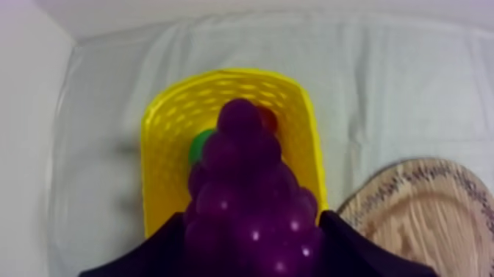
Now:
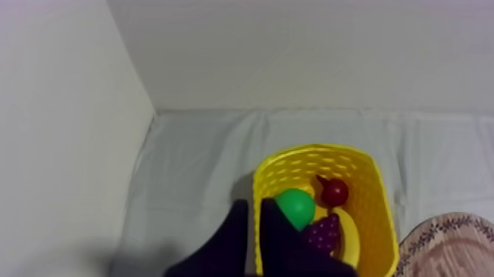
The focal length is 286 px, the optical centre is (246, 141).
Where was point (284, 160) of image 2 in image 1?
[186, 93]
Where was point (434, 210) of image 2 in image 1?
[402, 151]
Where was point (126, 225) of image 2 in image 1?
[51, 177]
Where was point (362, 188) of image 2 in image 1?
[294, 125]
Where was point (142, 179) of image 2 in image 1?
[61, 122]
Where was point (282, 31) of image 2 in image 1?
out of view
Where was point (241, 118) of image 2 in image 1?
[160, 35]
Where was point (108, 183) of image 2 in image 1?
[22, 139]
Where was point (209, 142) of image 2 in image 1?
[125, 69]
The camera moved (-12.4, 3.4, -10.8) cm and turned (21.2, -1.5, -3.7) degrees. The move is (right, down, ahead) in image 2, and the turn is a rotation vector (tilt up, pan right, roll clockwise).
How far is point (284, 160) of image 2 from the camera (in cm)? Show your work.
Match in image 1: (186, 93)
Lens distortion: small
Corrected for the turn = (186, 93) rotated by (-21.2, 1.5, 3.7) degrees = (193, 196)
Disparity in x = 193 − 284 = -91 px
Pixels from centre = 193 − 246 = -53 px
Depth = (focal length × move right − pixels from centre × move ahead) ÷ disparity = (286 × (-12.4) − (-53) × (-10.8)) ÷ (-91) = (-3546.4 − 572.4) ÷ (-91) = -4118.8 ÷ (-91) = 45.3 cm
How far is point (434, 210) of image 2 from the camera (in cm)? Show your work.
Match in image 1: (402, 151)
Lens distortion: too large to triangulate
Depth ≈ 45.0 cm
